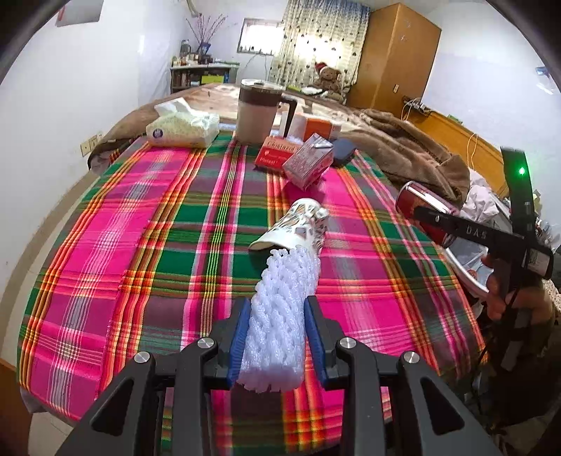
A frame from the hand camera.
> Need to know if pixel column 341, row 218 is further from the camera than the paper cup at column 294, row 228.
yes
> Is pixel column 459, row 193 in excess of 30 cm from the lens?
yes
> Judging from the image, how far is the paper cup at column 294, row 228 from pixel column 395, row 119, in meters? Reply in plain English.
A string stretched from the paper cup at column 294, row 228 to pixel column 395, row 119 would measure 1.551 m.
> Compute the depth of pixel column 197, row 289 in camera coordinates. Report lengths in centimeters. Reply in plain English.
From the lens, pixel column 197, row 289 is about 18.6 cm away.
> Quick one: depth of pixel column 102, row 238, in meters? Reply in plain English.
Pixel column 102, row 238 is at a depth of 0.196 m.
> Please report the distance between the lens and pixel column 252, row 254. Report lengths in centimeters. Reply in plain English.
Pixel column 252, row 254 appears at a camera distance of 22.7 cm.
